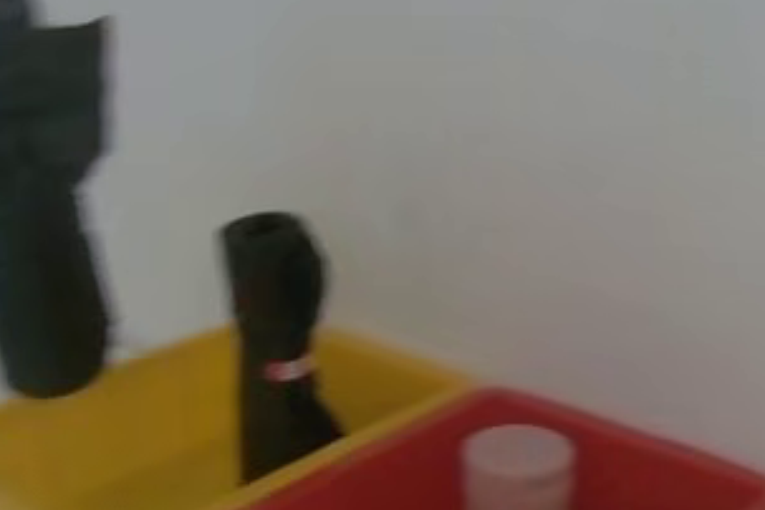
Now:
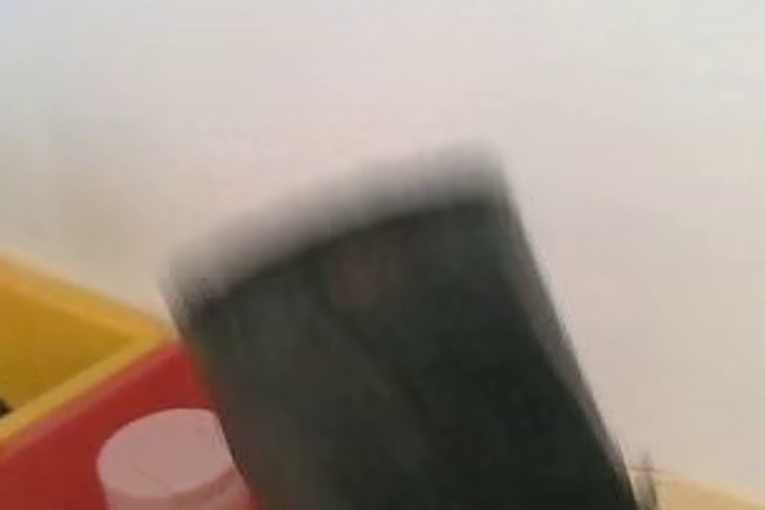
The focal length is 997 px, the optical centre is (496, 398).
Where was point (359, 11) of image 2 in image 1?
[689, 136]
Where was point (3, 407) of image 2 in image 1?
[340, 432]
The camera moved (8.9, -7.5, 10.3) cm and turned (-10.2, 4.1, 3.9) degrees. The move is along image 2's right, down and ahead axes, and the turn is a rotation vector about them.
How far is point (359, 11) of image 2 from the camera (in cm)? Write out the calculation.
Same point in image 1: (689, 136)
Lens distortion: small
With the camera's turn undone = (689, 136) rotated by (10.2, -4.1, -3.9) degrees = (601, -72)
Shift in x = 601 − 359 = 242 px
Pixels from centre = 601 − 496 = 105 px
Depth = (focal length × move right − pixels from centre × move ahead) / shift = (997 × 8.9 − 105 × 10.3) / 242 = (8873.3 − 1081.5) / 242 = 7791.8 / 242 = 32.2 cm
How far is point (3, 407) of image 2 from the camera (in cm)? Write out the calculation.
Same point in image 1: (340, 432)
Lens distortion: small
With the camera's turn undone = (340, 432) rotated by (10.2, -4.1, -3.9) degrees = (261, 266)
Shift in x = 261 − 3 = 258 px
Pixels from centre = 261 − 496 = -235 px
Depth = (focal length × move right − pixels from centre × move ahead) / shift = (997 × 8.9 − (-235) × 10.3) / 258 = (8873.3 − (-2420.5)) / 258 = 11293.8 / 258 = 43.8 cm
